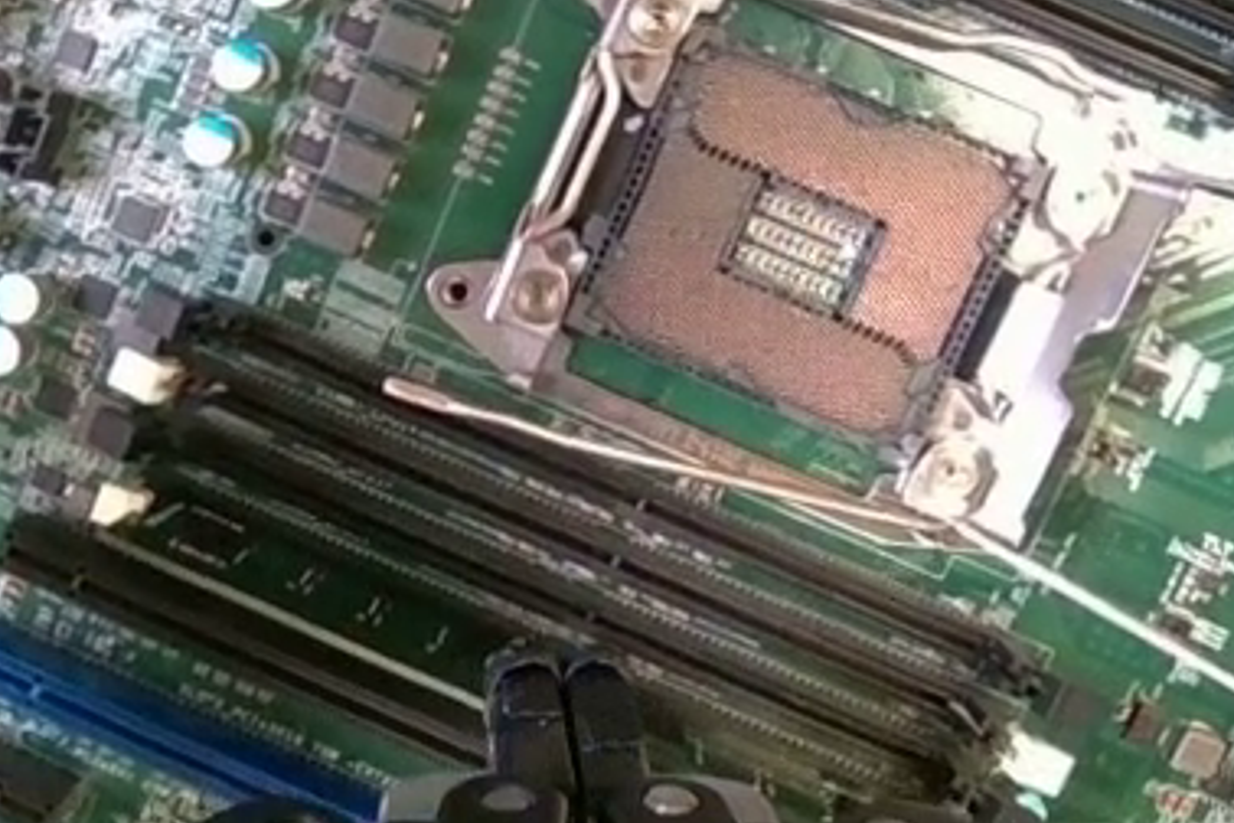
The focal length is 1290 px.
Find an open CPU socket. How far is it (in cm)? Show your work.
Location: (794, 240)
Edges: (564, 130), (1085, 338)
Size in the image = √((1085 - 564)² + (338 - 130)²) = 561 px
True size ≈ 8.4 cm
Depth = focal length · true size / size in the image = 1290 · 8.4 / 561 = 19.3 cm
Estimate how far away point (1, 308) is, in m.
0.208
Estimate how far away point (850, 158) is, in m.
0.200
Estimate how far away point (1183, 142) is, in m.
0.194
